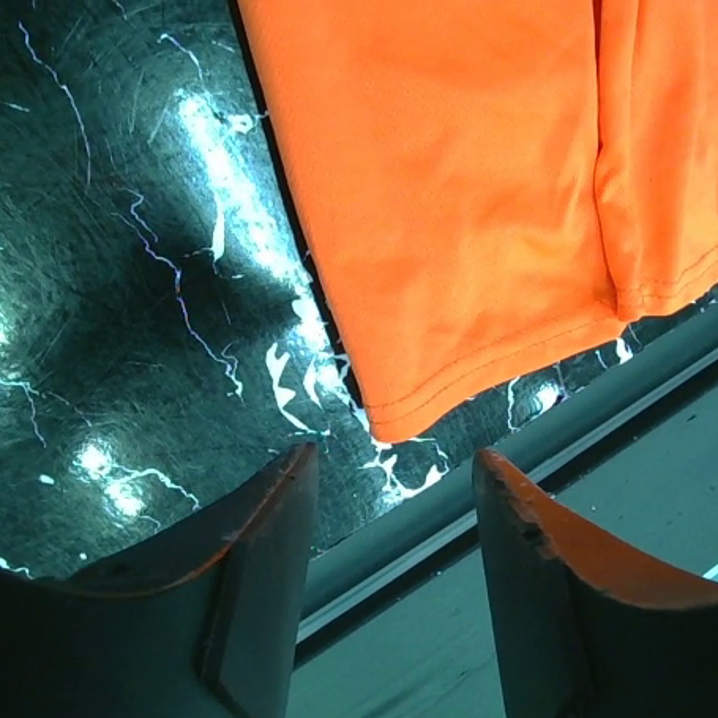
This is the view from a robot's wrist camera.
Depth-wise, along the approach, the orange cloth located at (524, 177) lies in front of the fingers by 11.0 cm.
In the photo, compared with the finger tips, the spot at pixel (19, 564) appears lower.
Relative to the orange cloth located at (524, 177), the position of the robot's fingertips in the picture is lower.
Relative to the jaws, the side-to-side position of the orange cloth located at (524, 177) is 4.3 cm to the right.
